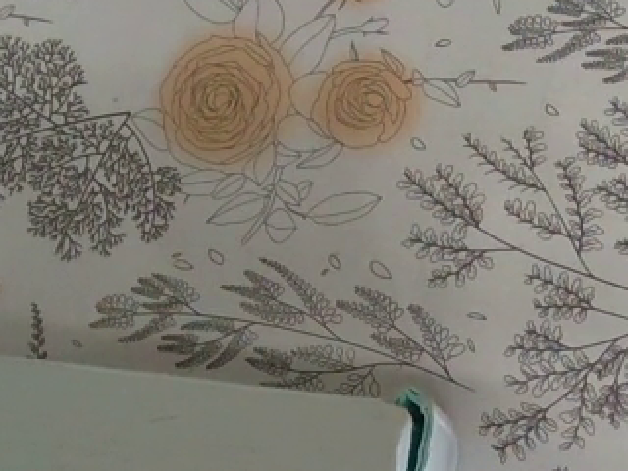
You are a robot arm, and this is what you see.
The range from the camera to the spot at pixel (501, 379) is 7.9 in.
The range from the camera to the spot at pixel (523, 428) is 7.8 in.
The range from the camera to the spot at pixel (346, 187) is 8.6 in.
The range from the camera to the spot at pixel (63, 305) is 9.1 in.
The range from the camera to the spot at pixel (352, 159) is 8.7 in.
The range from the camera to the spot at pixel (521, 93) is 8.4 in.
The segment joining the spot at pixel (63, 305) and the spot at pixel (597, 470) has a length of 6.2 in.
The real-world distance between the spot at pixel (521, 93) and the spot at pixel (346, 187) is approximately 2.2 in.
